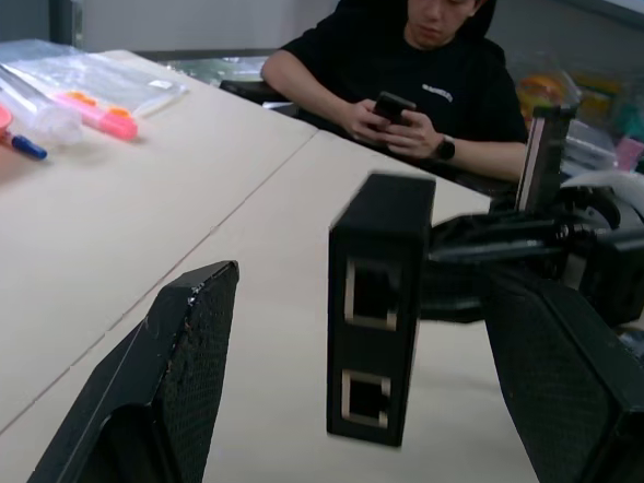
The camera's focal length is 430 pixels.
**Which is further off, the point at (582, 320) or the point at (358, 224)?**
point at (358, 224)

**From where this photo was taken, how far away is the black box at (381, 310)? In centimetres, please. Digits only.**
9.7

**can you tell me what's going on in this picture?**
a black block with two square openings is in view between a gripper's dark fingers above a pale table, while a person in a black t-shirt sits behind it looking at a phone.

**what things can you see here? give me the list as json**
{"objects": ["black block with two square openings", "black gripper fingers", "pale table", "person in a black t-shirt", "phone", "wristwatch", "pink and orange item", "clear plastic bags", "blue-tipped pen"]}

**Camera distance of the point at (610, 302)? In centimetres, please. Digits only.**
13.3

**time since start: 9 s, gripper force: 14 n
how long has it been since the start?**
it's been 9 seconds since the start.

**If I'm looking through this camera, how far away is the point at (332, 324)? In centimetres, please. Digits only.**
10.1

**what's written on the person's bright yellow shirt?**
the shirt is actually black, and the small white writing on it is too blurry to read.

